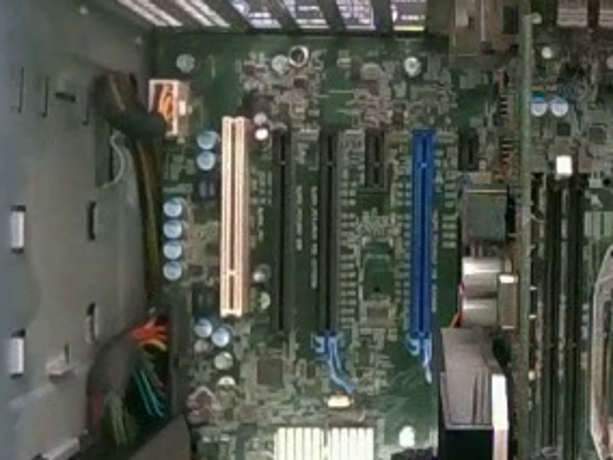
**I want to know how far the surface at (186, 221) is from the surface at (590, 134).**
18.3 cm

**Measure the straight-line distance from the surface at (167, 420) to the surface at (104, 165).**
10.6 cm

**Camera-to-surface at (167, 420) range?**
35.9 cm

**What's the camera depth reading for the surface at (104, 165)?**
34.8 cm

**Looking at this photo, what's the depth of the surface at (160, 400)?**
36.8 cm

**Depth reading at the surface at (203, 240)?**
38.8 cm

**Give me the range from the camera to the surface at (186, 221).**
38.8 cm

